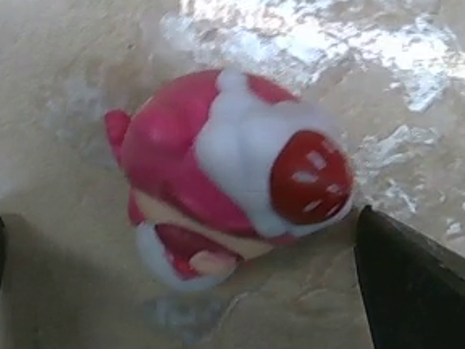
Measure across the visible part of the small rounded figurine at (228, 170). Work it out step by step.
Actual size ≈ 3.3 cm
Edges: (182, 78), (269, 251)
Size in pixels = √((269 - 182)² + (251 - 78)²) = 194 px
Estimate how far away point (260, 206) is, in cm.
9.8
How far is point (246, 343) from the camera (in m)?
0.155
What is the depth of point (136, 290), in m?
0.154
